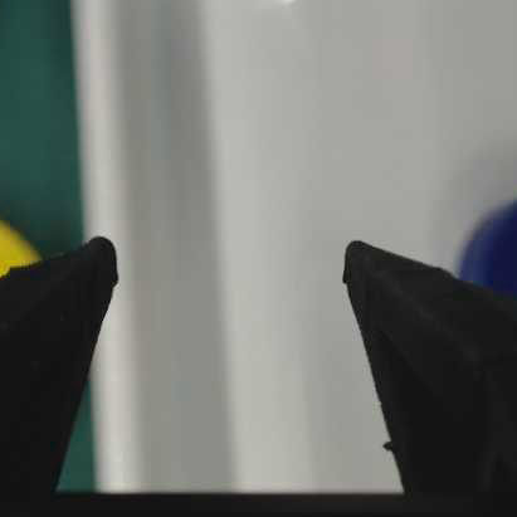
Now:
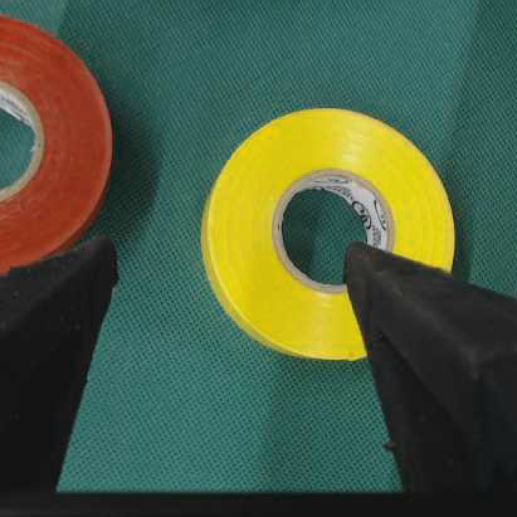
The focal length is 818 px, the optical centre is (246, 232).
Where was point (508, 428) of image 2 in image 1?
on the gripper
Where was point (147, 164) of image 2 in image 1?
out of view
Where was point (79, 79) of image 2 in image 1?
out of view
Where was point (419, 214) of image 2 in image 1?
hidden
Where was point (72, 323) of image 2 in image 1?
on the gripper
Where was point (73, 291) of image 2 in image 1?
on the gripper
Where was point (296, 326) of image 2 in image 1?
out of view
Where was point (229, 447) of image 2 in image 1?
out of view
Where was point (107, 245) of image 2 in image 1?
on the gripper
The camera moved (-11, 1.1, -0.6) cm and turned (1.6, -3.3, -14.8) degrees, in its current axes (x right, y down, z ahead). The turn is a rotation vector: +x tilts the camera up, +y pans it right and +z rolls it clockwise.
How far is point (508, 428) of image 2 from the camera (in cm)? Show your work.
In image 1: it moves with the camera, so can't triangulate
Depth ≈ 8.4 cm
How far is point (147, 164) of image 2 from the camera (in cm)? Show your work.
In image 1: out of view, so can't triangulate
Depth ≈ 25.0 cm
